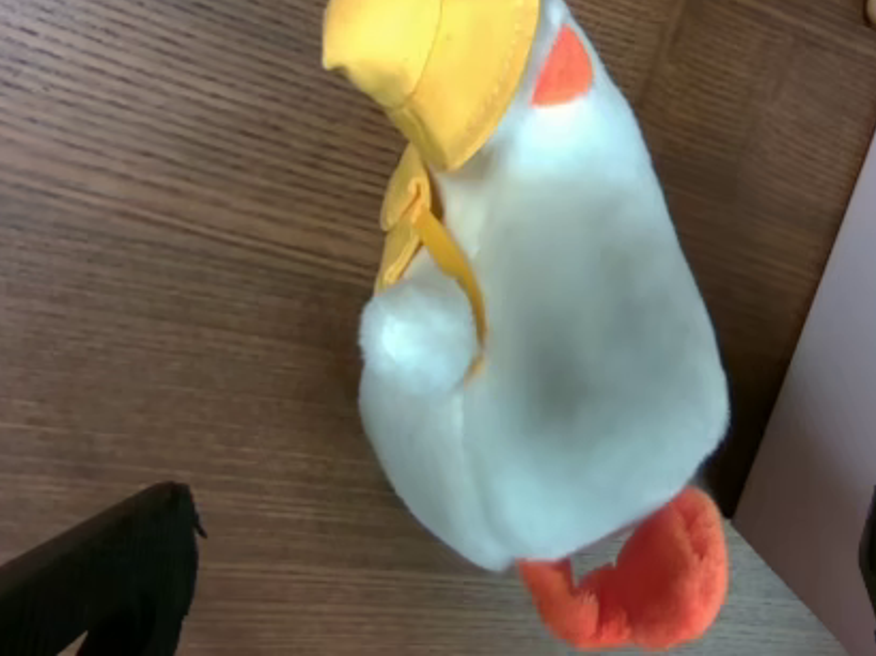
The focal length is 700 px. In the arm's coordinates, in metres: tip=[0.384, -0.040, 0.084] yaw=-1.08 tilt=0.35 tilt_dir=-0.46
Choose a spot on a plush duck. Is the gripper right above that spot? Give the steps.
Plush duck: at (543, 381)
Where the gripper would land: (482, 424)
Gap right in the picture ≈ 0.010 m
Gap up in the picture ≈ 0.007 m
Picture right, in the arm's axes = (cos(yaw), sin(yaw)) = (cos(-1.08), sin(-1.08)) = (0.471, -0.882)
Picture up, in the arm's axes = (-sin(yaw), cos(yaw)) = (0.882, 0.471)
Move = gap right × picture right + gap up × picture up = 0.010 × (0.471, -0.882) + 0.007 × (0.882, 0.471) = (0.011, -0.006) m
New position = tip + move = (0.384, -0.040) + (0.011, -0.006) = (0.395, -0.046) m
Length of the move = √(0.011² + (-0.006)²) = 0.013 m
Lined up (within 0.02 m)? 0.013 < 0.02, so yes
